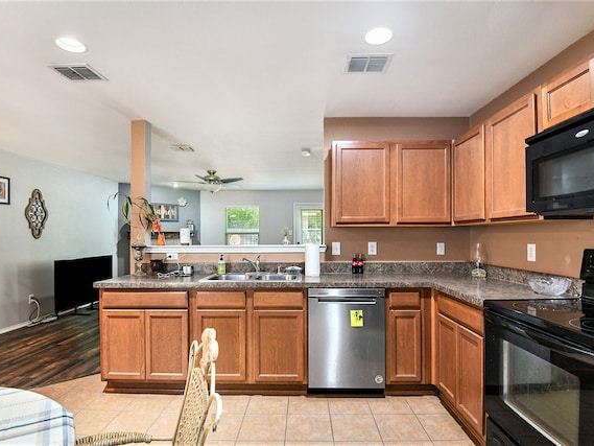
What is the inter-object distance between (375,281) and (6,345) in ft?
14.4

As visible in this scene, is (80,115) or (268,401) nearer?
(268,401)

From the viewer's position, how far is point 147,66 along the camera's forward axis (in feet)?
7.32

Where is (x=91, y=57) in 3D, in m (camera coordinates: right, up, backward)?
(-1.34, 1.08, -2.12)

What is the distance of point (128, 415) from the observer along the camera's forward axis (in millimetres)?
2368

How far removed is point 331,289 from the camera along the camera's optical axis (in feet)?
8.34

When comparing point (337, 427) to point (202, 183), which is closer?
point (337, 427)

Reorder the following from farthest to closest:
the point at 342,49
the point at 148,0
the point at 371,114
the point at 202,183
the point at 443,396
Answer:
the point at 202,183
the point at 371,114
the point at 443,396
the point at 342,49
the point at 148,0

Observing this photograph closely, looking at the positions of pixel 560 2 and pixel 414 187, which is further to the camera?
pixel 414 187

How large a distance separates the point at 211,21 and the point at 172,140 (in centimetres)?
253

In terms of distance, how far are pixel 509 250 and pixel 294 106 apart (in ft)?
7.20

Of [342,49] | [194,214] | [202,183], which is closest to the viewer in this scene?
[342,49]

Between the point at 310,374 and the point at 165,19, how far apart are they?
2563 mm

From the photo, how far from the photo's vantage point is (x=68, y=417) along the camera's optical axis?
42.9 inches

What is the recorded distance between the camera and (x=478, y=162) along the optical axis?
2445 millimetres

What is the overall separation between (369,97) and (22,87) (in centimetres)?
276

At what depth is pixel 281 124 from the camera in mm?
3501

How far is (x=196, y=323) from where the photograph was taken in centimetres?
259

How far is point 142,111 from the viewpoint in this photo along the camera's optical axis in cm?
305

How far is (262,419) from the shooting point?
230 cm

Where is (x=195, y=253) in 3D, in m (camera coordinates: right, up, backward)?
(-1.01, -0.30, -3.23)

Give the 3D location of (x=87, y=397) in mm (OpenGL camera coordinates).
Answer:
(-1698, -1411, -2633)

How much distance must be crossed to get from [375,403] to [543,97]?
2351 mm
